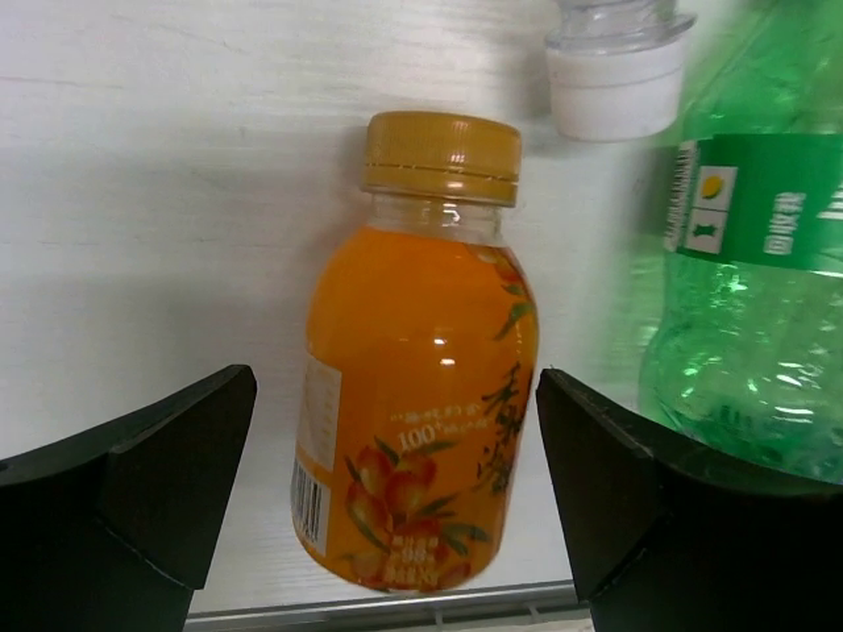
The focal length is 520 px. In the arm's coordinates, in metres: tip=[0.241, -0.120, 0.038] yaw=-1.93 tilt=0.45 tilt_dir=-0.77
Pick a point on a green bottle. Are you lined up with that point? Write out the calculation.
Green bottle: pixel (742, 371)
Going straight down, the gripper lands at: (392, 379)
Gap right in the image ≈ 0.094 m
Gap up in the image ≈ 0.005 m
Image right, in the arm's axes = (cos(yaw), sin(yaw)) = (cos(-1.93), sin(-1.93)) = (-0.352, -0.936)
Image up, in the arm's axes = (-sin(yaw), cos(yaw)) = (0.936, -0.352)
Move = gap right × image right + gap up × image up = 0.094 × (-0.352, -0.936) + 0.005 × (0.936, -0.352) = (-0.028, -0.090) m
Goal = tip + move = (0.241, -0.120) + (-0.028, -0.090) = (0.213, -0.210) m
Length of the move = √((-0.028)² + (-0.090)²) = 0.094 m
Lined up (within 0.02 m)? 0.094 ≥ 0.02, so no
